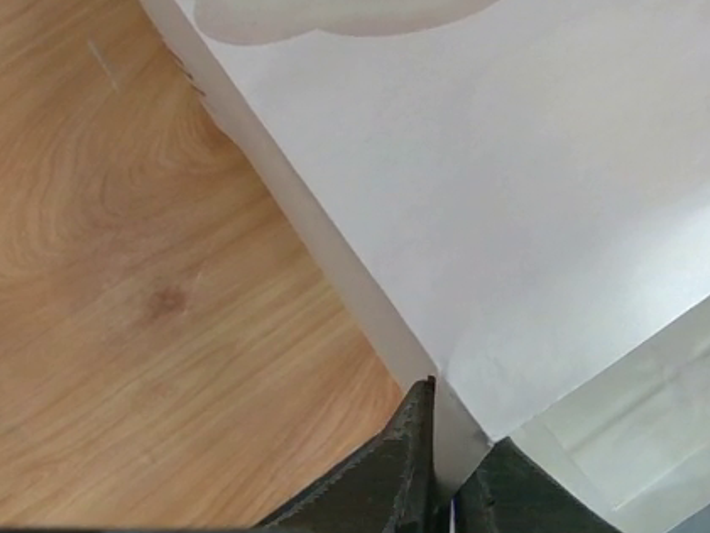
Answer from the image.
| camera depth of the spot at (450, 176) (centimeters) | 11.5 |
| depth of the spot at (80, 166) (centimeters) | 33.6 |
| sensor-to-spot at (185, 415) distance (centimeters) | 35.7 |
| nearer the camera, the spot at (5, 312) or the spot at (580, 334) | spot at (580, 334) |
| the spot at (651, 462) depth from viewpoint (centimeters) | 21.3 |
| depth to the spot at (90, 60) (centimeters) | 33.1 |
